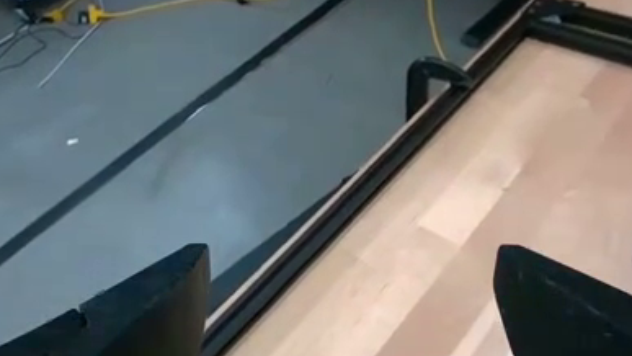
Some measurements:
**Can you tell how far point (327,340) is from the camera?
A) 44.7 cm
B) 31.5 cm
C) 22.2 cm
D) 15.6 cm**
A

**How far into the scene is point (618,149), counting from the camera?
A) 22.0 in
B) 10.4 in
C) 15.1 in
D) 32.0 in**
A

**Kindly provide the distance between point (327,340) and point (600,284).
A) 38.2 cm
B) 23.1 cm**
A

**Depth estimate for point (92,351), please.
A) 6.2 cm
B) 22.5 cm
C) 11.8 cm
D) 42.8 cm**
A

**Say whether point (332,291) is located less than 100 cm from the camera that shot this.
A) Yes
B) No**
A

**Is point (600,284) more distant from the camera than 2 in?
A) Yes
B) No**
A

